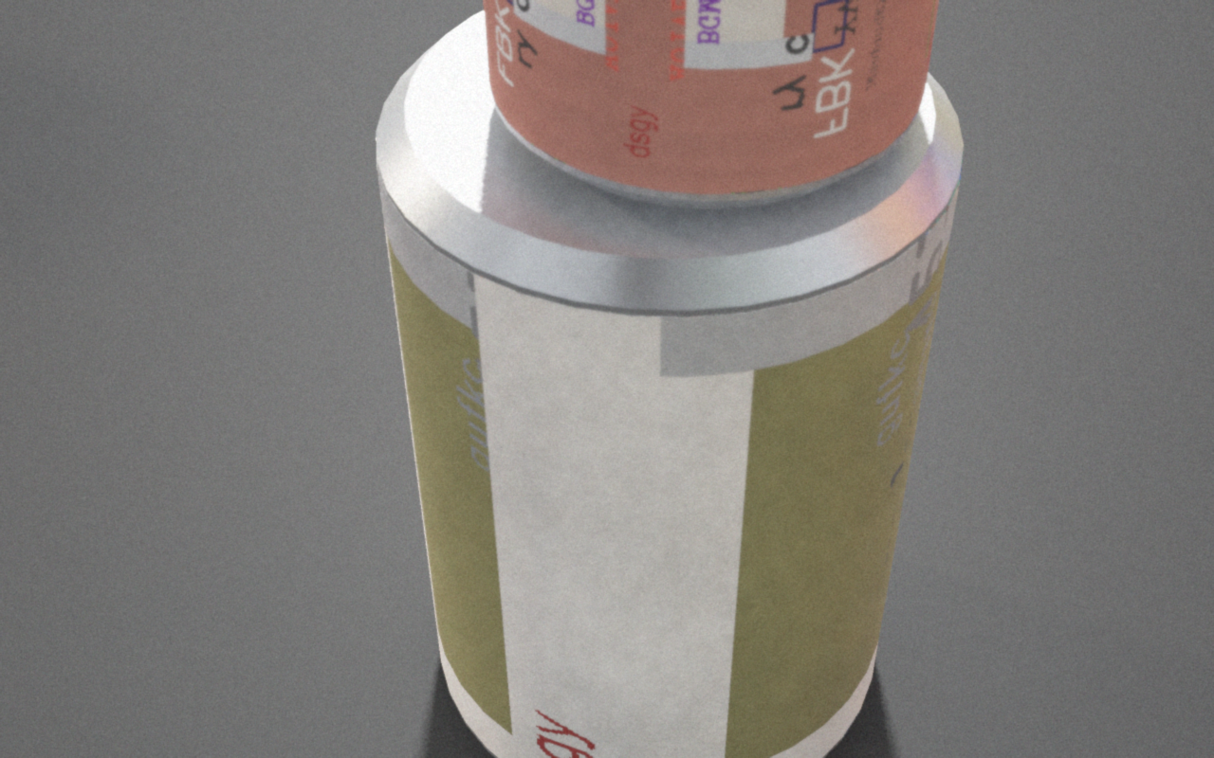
I'm wondering how far the can at x=654, y=428 is from pixel x=423, y=331. I need it in inches.
1.3

Give the depth of pixel x=748, y=300 relative to the camera. I need it in inches.
6.7

Tell me how far it is between pixel x=451, y=609 and pixel x=759, y=192. I need it in inches.
3.6

